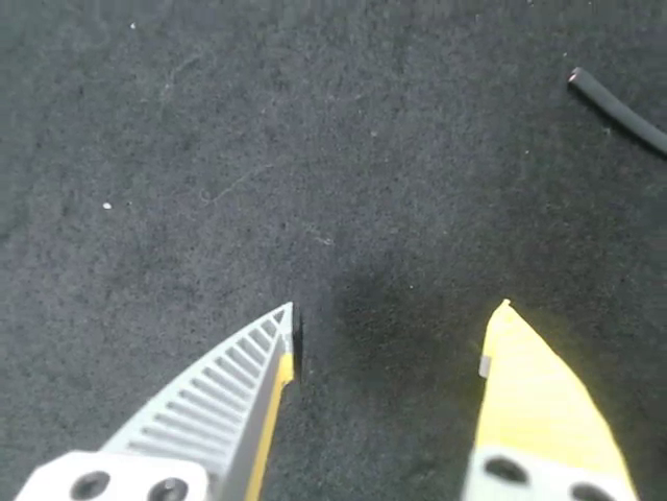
How long would a straight line from the spot at x=94, y=356 to the spot at x=589, y=148 be, in meters?

0.163

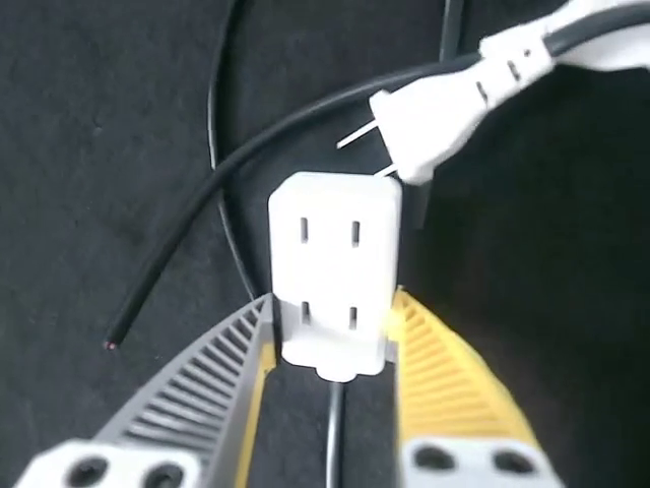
How long would a straight line from the spot at x=631, y=317 to the spot at x=470, y=392 be, in meters?

0.061

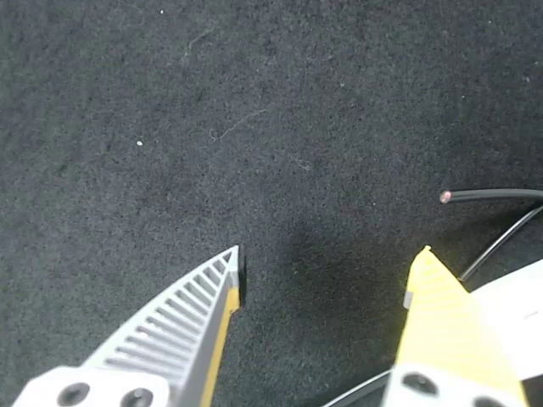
How long would a straight line from the spot at x=350, y=237 to the spot at x=237, y=100 be, in meters?

0.070

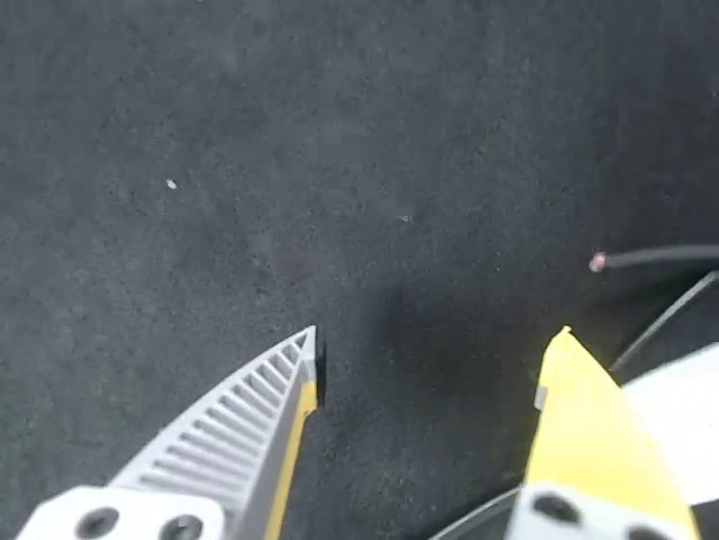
How long would a straight line from the spot at x=32, y=213 to the spot at x=586, y=318 be, in meters?

0.163

